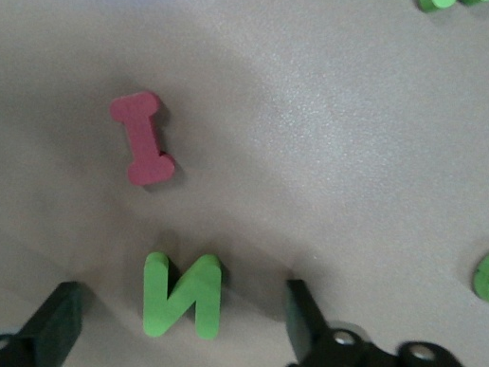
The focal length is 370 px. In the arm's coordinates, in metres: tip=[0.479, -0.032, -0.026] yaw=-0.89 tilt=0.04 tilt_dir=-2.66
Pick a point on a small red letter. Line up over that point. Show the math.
Small red letter: at (152, 166)
Going straight down, the gripper lands at: (183, 289)
Offset right in the image ≈ -0.008 m
Offset up in the image ≈ 0.060 m
Image right, in the arm's axes = (cos(yaw), sin(yaw)) = (cos(-0.89), sin(-0.89)) = (0.629, -0.777)
Image up, in the arm's axes = (-sin(yaw), cos(yaw)) = (0.777, 0.629)
Move = offset right * image right + offset up * image up = -0.008 * (0.629, -0.777) + 0.060 * (0.777, 0.629) = (0.042, 0.044) m
Goal = tip + move = (0.479, -0.032) + (0.042, 0.044) = (0.521, 0.012) m
Length of the move = sqrt(0.042^2 + 0.044^2) = 0.061 m
Lined up already (within 0.02 m)? 0.061 >= 0.02, so no
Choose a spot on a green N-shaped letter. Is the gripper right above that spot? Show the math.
Green N-shaped letter: at (198, 286)
Going straight down, the gripper lands at: (183, 289)
Offset right in the image ≈ 0.008 m
Offset up in the image ≈ 0.014 m
Image right, in the arm's axes = (cos(yaw), sin(yaw)) = (cos(-0.89), sin(-0.89)) = (0.629, -0.777)
Image up, in the arm's axes = (-sin(yaw), cos(yaw)) = (0.777, 0.629)
Move = offset right * image right + offset up * image up = 0.008 * (0.629, -0.777) + 0.014 * (0.777, 0.629) = (0.016, 0.003) m
Goal = tip + move = (0.479, -0.032) + (0.016, 0.003) = (0.495, -0.029) m
Length of the move = sqrt(0.016^2 + 0.003^2) = 0.016 m
Lined up (within 0.02 m)? 0.016 < 0.02, so yes
